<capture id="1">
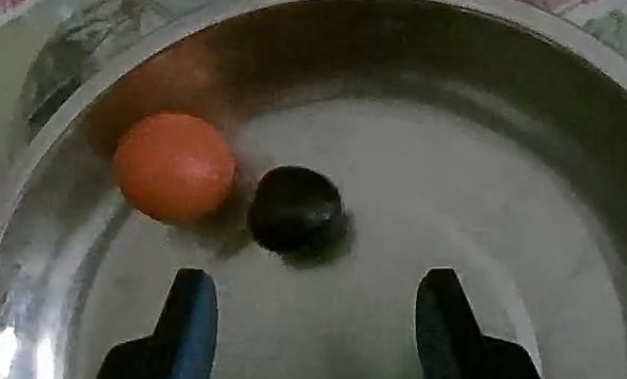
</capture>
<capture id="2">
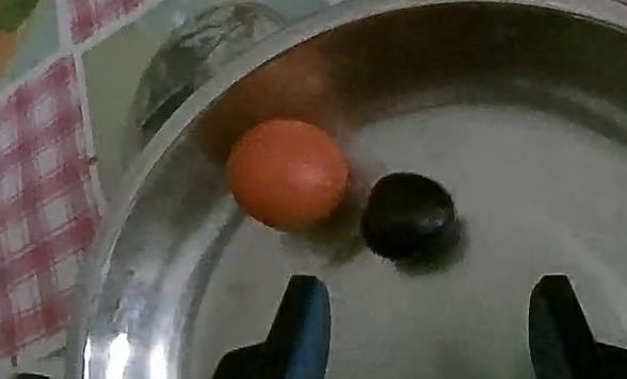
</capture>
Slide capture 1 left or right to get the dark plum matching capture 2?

right

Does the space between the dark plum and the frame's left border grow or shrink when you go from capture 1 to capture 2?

grow

